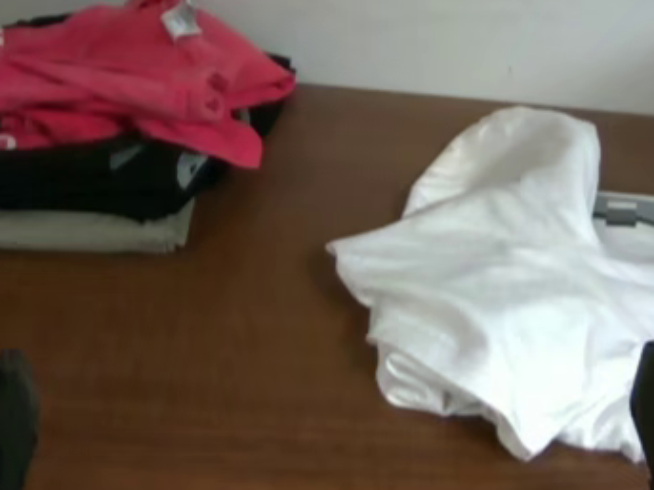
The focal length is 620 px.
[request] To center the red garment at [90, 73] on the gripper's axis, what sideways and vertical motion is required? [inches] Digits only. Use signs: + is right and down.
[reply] -6.4, +2.1
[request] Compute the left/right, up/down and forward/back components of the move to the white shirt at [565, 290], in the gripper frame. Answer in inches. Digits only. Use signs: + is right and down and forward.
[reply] +4.6, +5.1, +7.4
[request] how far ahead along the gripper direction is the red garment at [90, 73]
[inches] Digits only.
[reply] 12.4
